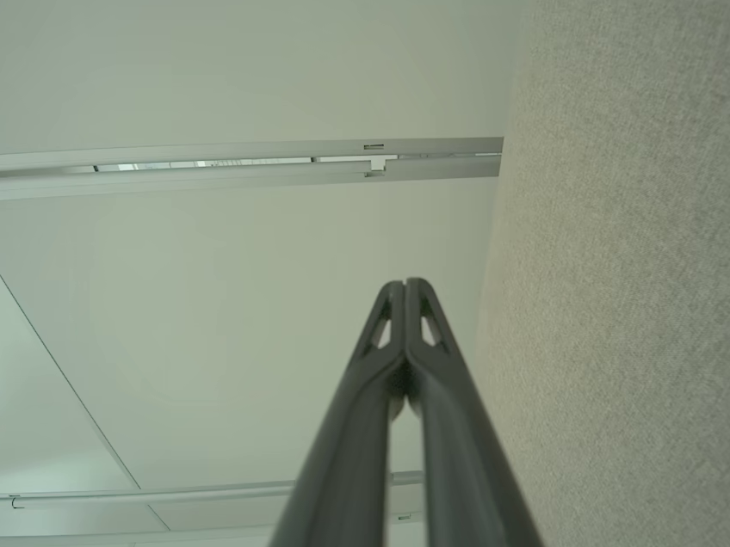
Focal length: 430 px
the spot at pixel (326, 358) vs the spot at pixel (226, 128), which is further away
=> Of the two, the spot at pixel (326, 358) and the spot at pixel (226, 128), the farther is the spot at pixel (326, 358).
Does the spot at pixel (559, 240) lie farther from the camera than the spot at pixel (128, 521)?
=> no
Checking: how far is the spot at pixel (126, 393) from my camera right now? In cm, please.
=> In this image, the depth of the spot at pixel (126, 393) is roughly 108.7 centimetres.
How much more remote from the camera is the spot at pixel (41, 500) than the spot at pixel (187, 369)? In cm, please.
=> In this image, the spot at pixel (41, 500) is behind the spot at pixel (187, 369) by roughly 31.0 centimetres.
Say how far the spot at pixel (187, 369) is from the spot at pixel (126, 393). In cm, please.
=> Measured point to point, the spot at pixel (187, 369) and the spot at pixel (126, 393) are 18.3 centimetres apart.
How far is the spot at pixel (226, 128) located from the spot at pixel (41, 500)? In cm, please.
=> The direct distance between the spot at pixel (226, 128) and the spot at pixel (41, 500) works out to 136.3 centimetres.
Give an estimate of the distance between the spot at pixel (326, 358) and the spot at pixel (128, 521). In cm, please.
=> A string stretched from the spot at pixel (326, 358) to the spot at pixel (128, 521) would measure 99.8 centimetres.
